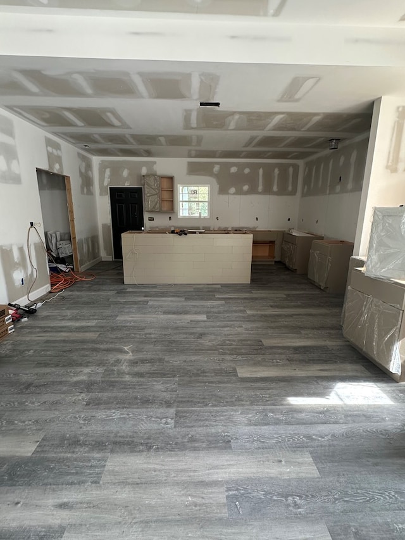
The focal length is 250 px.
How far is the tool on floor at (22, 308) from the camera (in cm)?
353.7
